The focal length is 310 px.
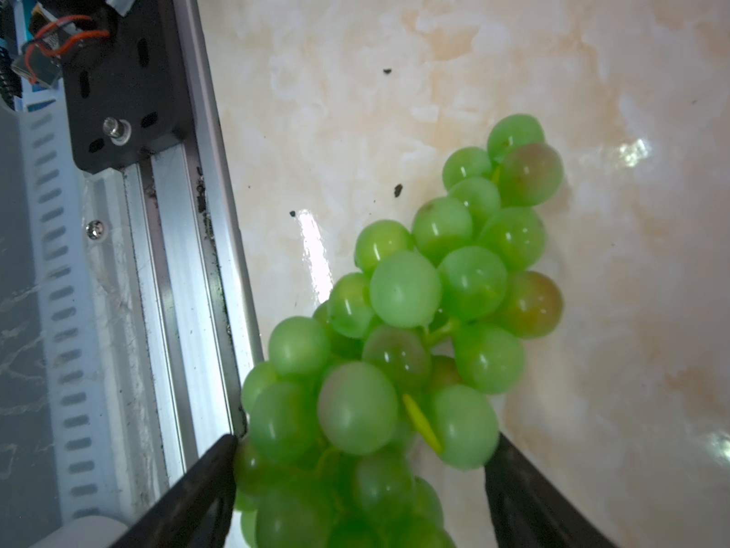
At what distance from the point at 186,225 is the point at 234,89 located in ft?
0.231

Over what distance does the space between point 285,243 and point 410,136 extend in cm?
7.3

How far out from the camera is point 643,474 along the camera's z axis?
0.359ft

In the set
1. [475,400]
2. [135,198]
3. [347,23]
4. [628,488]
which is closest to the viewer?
[475,400]

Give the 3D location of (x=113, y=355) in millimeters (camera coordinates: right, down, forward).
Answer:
(-134, 40, 160)

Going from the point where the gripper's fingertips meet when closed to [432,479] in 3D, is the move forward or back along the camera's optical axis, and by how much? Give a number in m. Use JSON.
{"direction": "forward", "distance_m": 0.030}

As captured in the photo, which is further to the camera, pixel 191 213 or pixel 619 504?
pixel 191 213

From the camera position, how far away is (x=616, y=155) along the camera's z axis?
0.117m

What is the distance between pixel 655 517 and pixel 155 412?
0.212 meters

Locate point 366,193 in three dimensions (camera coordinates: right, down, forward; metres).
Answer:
(0.000, -0.033, 0.138)

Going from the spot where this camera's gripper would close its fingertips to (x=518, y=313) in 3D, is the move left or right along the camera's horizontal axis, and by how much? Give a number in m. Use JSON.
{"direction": "right", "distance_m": 0.042}

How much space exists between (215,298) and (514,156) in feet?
0.464

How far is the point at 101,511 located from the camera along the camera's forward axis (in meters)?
0.156

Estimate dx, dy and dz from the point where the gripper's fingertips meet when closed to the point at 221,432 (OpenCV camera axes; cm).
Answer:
(-6.6, 2.1, 5.1)

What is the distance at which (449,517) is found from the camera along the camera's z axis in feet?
0.400

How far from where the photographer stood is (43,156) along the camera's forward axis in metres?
0.178

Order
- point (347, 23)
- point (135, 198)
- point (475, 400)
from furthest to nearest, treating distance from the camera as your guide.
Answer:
point (135, 198) → point (347, 23) → point (475, 400)

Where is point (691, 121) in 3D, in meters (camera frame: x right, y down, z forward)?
(0.117, -0.051, 0.113)

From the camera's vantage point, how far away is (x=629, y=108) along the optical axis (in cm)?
11.7

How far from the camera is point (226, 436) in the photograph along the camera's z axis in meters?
0.089

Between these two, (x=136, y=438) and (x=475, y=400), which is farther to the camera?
(x=136, y=438)

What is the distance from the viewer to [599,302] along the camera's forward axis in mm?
116

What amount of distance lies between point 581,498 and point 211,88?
237mm

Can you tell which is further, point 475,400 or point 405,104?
point 405,104

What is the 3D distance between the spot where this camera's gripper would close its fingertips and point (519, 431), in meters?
0.067

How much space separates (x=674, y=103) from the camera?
0.114 metres
